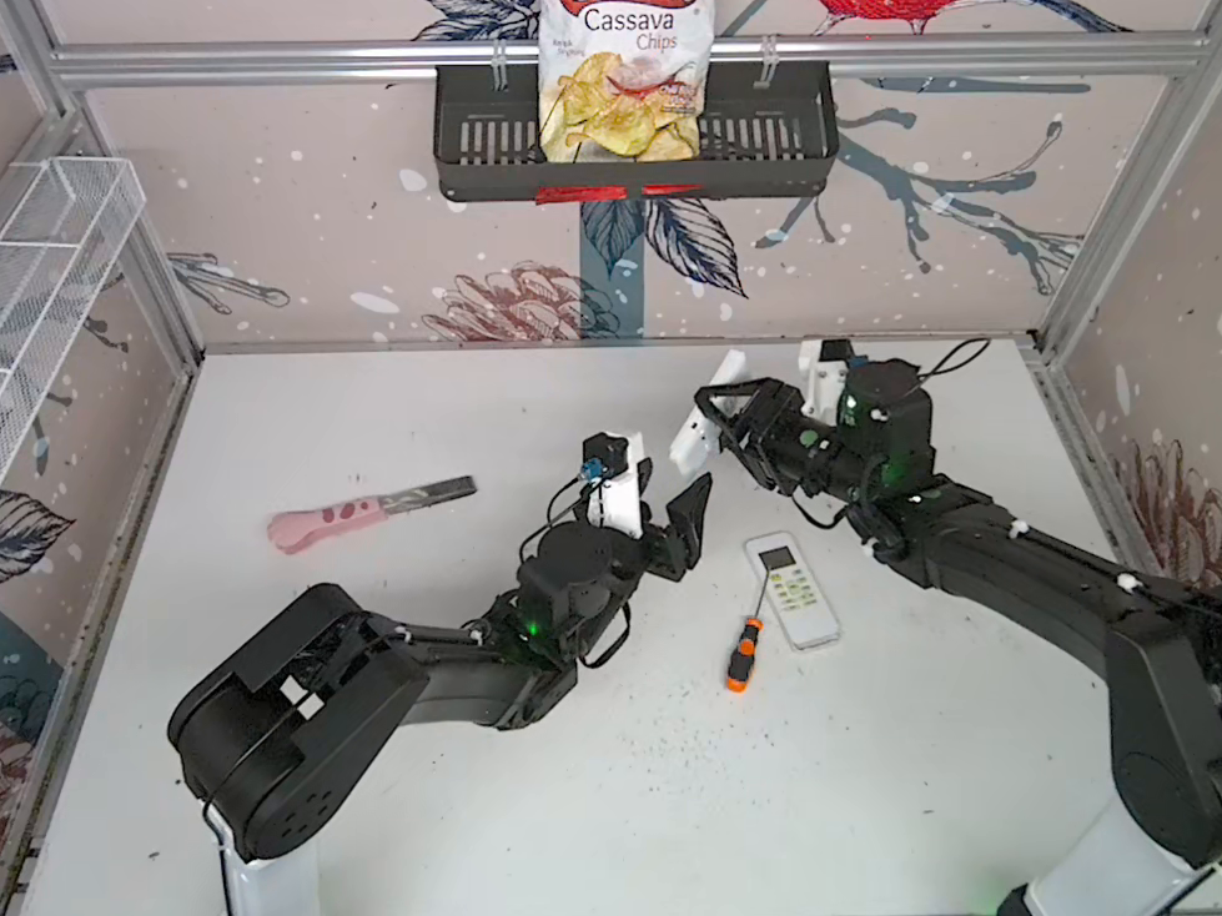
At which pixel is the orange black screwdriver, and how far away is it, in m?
(739, 669), 0.915 m
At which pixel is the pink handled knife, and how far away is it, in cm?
(308, 526), 102.3 cm
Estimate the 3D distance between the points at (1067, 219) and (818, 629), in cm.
61.7
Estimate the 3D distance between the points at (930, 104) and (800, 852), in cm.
80.0
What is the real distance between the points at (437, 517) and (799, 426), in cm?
45.9
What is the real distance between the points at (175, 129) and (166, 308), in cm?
26.5
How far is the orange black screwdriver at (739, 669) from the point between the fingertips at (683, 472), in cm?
22.0
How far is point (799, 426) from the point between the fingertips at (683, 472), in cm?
12.0
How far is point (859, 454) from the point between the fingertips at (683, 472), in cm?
18.0
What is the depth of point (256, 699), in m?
0.508
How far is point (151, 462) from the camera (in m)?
1.176
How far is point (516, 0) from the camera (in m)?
0.939
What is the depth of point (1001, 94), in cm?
101.9
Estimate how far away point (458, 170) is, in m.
0.947
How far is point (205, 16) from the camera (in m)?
0.930
